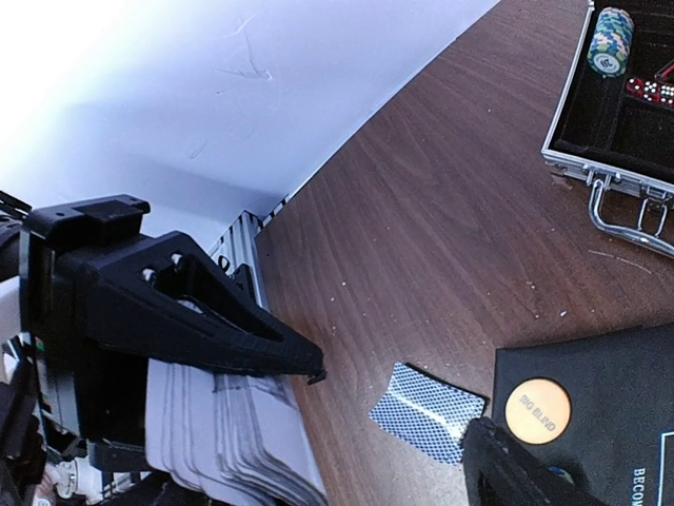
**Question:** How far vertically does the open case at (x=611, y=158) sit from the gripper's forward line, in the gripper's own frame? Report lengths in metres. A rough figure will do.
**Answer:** up: 0.07

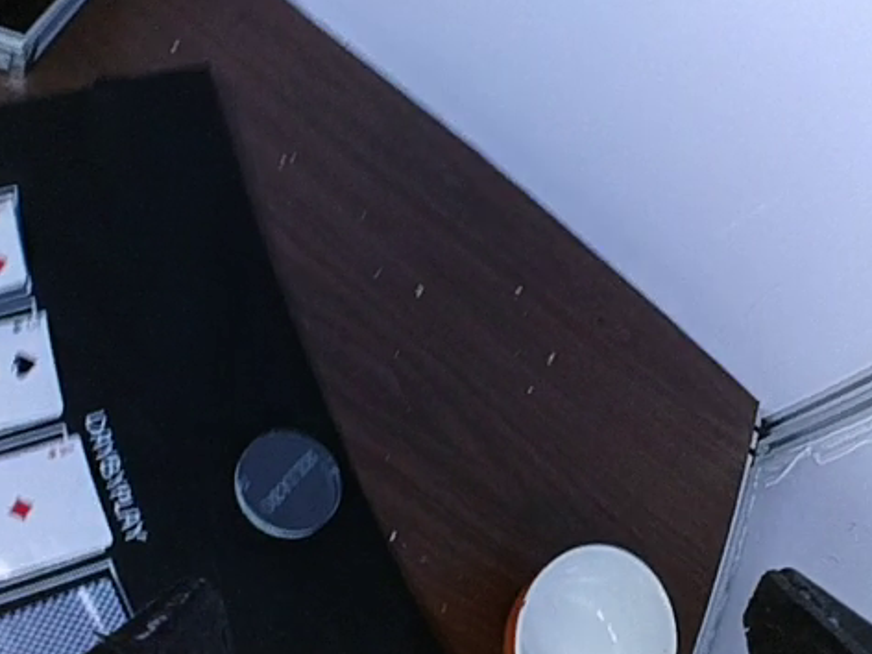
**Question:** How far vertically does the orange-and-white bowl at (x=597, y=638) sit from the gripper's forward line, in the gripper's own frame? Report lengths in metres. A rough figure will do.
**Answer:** down: 0.26

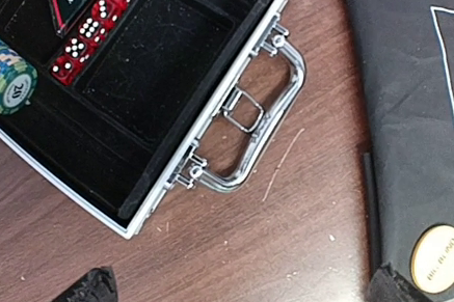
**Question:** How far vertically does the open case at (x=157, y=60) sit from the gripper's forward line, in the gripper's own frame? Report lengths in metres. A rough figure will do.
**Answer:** up: 0.02

